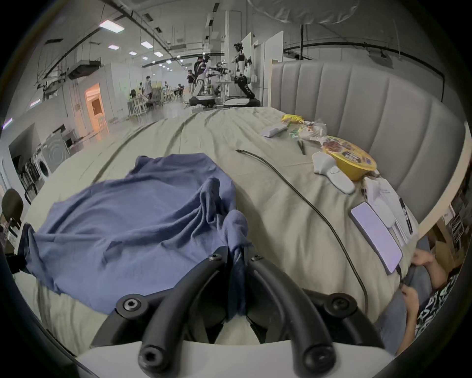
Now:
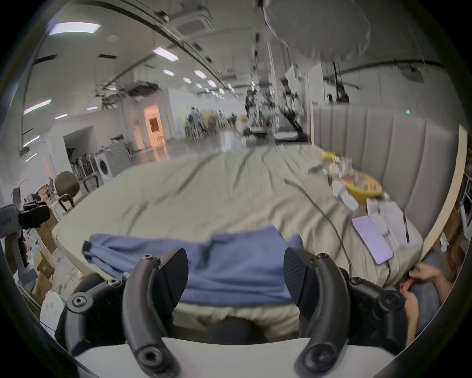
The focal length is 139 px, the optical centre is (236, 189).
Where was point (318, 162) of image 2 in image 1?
[281, 125]
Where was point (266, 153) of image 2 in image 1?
[211, 116]
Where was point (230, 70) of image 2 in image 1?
[181, 40]
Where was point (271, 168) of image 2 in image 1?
[216, 134]
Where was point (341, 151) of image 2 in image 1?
[310, 115]
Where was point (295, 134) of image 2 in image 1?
[246, 100]
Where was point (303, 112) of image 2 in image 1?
[256, 78]
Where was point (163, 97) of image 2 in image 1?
[105, 73]
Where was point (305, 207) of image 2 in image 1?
[278, 195]
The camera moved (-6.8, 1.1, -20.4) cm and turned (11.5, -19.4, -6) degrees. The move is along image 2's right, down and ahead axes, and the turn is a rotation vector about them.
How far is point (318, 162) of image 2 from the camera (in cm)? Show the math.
In image 1: (281, 125)
Lens distortion: too large to triangulate
Depth by eye ≈ 68.8 cm
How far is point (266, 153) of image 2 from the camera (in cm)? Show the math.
In image 1: (211, 116)
Lens distortion: too large to triangulate
Depth by eye ≈ 93.8 cm
